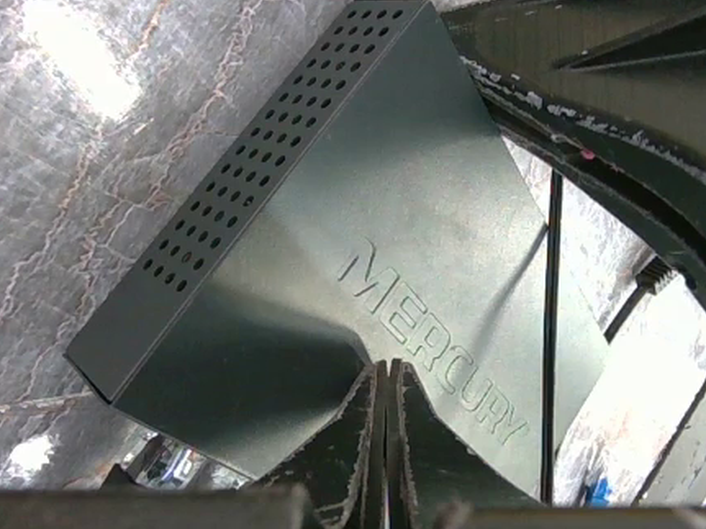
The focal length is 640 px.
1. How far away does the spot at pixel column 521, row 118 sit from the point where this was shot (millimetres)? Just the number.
146
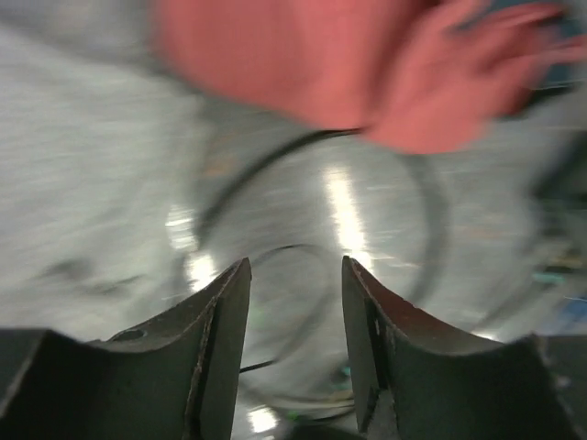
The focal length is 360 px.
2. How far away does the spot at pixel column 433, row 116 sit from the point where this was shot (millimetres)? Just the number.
280
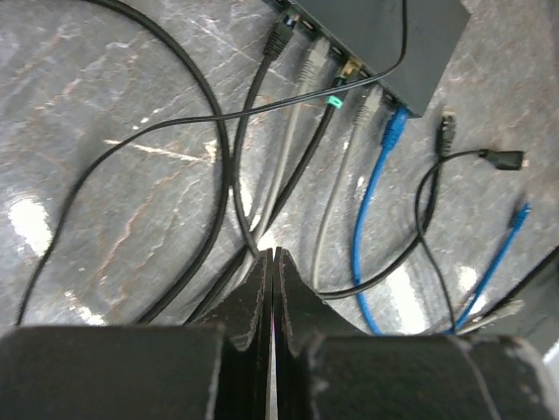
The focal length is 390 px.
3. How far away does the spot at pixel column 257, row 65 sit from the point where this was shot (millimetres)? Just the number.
270
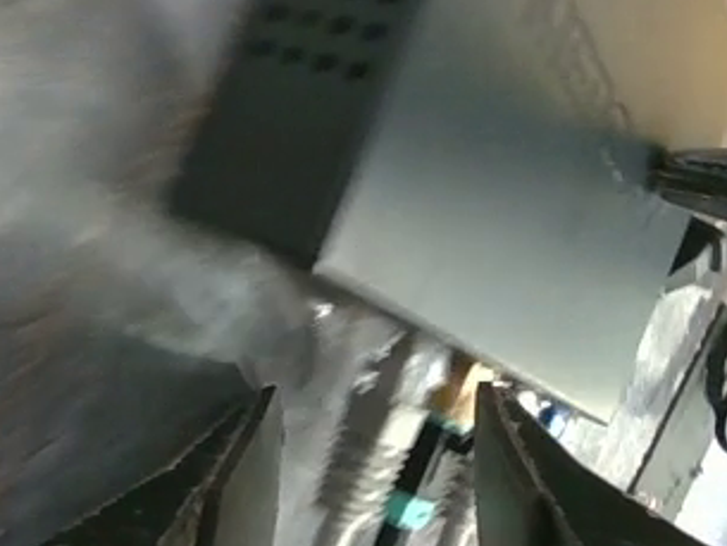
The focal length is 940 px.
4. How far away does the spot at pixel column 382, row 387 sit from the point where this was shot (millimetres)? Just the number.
159
